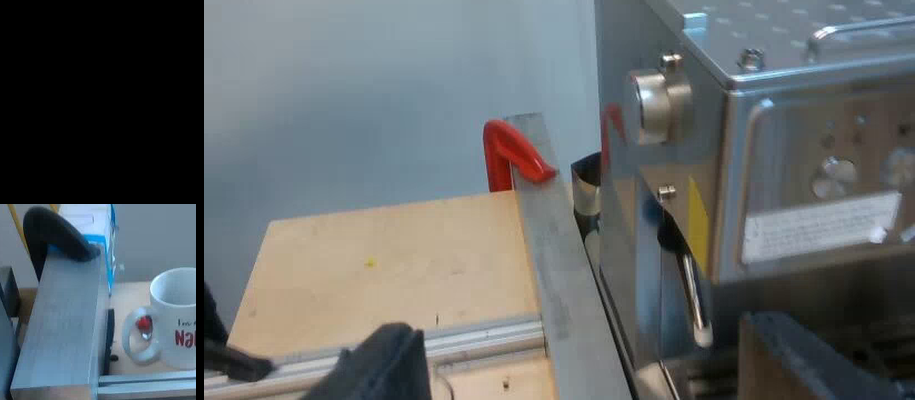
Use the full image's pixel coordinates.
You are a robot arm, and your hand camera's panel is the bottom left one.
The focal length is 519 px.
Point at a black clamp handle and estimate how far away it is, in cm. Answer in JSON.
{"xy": [60, 233], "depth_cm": 69.5}
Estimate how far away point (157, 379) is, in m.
0.592
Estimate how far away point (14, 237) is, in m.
1.270
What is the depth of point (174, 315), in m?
0.594
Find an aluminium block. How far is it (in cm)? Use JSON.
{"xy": [63, 351], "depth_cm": 55.4}
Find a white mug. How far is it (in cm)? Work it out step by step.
Location: (188, 322)
Opposite edges: (170, 365), (172, 269)
Size in pixels = sqrt((172 - 170)^2 + (365 - 269)^2) = 96 px
Physical size ≈ 11.8 cm
Distance from the camera = focal length * physical size / size in pixels = 519 * 11.8 / 96 = 63.8 cm
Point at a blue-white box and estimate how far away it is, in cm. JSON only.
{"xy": [89, 211], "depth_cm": 81.0}
